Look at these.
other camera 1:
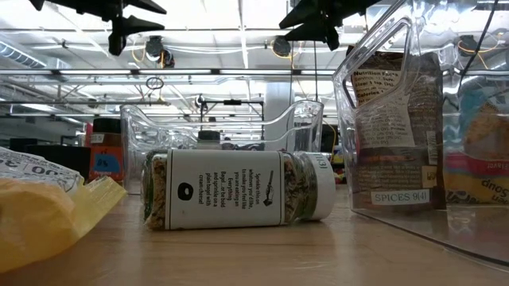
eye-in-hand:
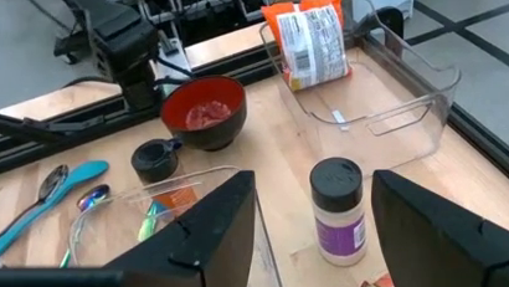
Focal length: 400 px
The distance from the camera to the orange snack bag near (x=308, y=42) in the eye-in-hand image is 0.546 m.
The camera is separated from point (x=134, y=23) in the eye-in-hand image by 0.558 m.
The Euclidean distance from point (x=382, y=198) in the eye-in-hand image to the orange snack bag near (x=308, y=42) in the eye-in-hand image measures 0.477 m.
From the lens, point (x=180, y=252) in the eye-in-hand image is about 0.063 m away.
